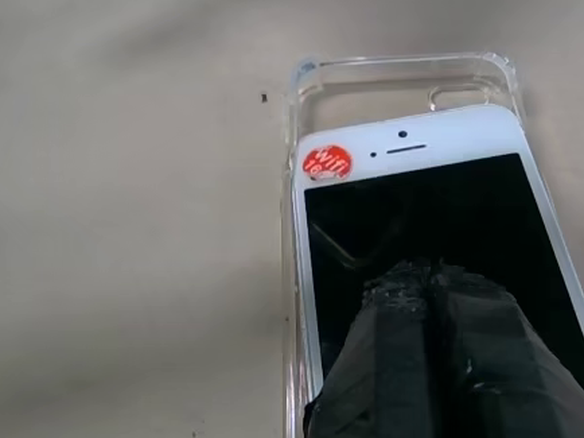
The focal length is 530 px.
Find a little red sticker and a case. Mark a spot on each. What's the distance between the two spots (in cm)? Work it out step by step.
Little red sticker: pixel (327, 161), depth ~ 12.4 cm
Case: pixel (339, 93), depth ~ 13.9 cm
Gap in the image plane ~ 2.0 cm
Depth gap = 13.9 - 12.4 = 1.5 cm
Straight-line distance = sqrt(gap in the image plane**2 + depth gap**2) = sqrt(2.0**2 + 1.5**2) = 2.5 cm
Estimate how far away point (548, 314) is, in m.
0.108
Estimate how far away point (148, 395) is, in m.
0.105
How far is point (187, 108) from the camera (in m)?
0.133
